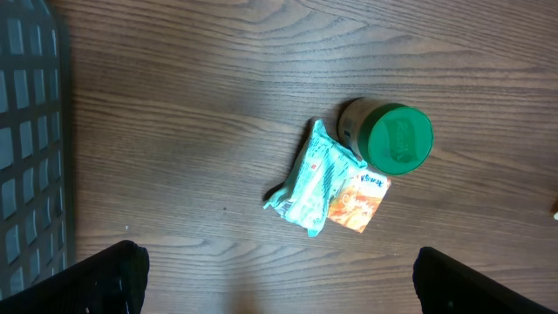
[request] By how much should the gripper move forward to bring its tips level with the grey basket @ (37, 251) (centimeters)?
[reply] Approximately 10.4 centimeters
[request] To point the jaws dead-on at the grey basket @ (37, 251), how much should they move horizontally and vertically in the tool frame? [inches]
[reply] Left: 7.9 inches, down: 4.0 inches
